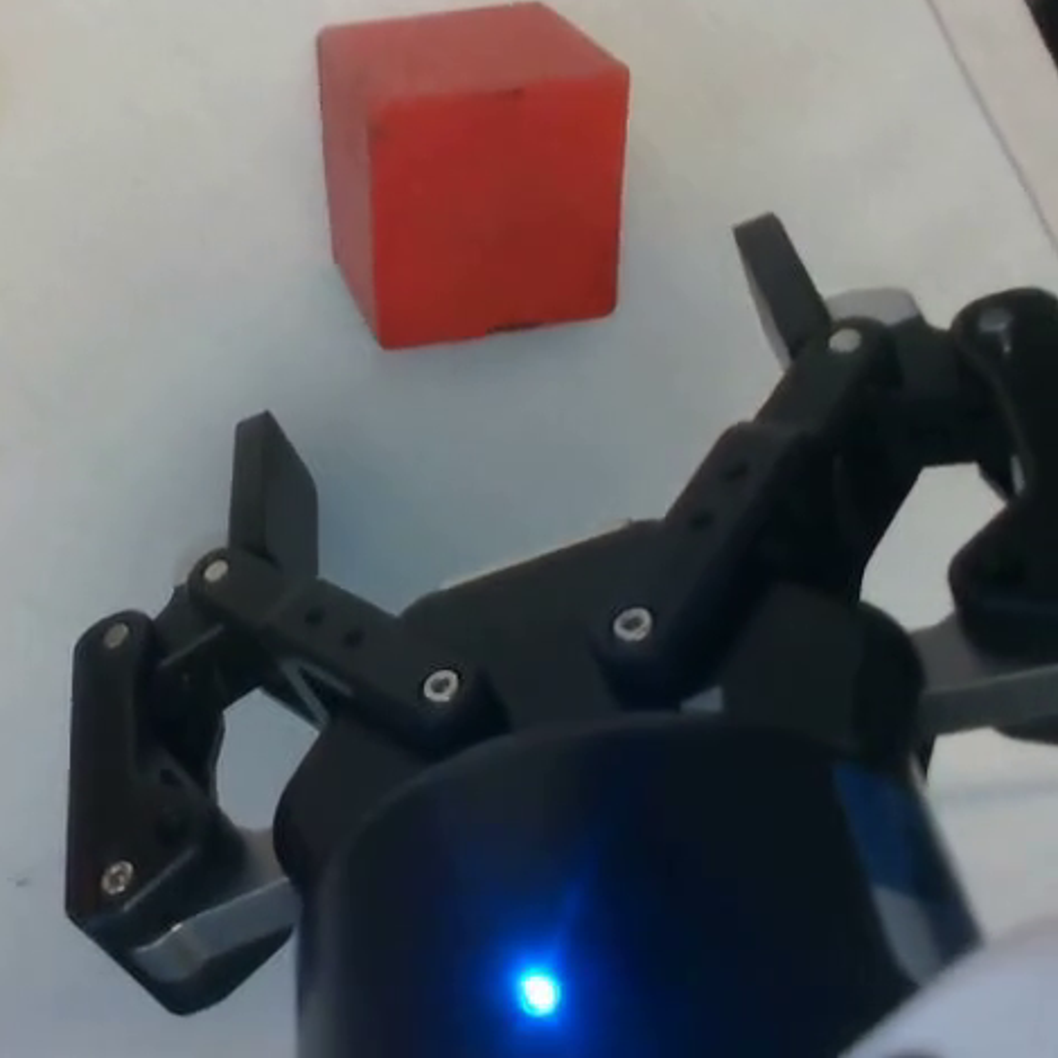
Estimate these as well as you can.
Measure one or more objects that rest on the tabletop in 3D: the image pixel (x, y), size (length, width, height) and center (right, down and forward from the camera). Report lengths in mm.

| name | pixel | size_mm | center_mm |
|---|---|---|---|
| red cube | [474, 159] | [50, 49, 51] | [-15, -73, 276] |

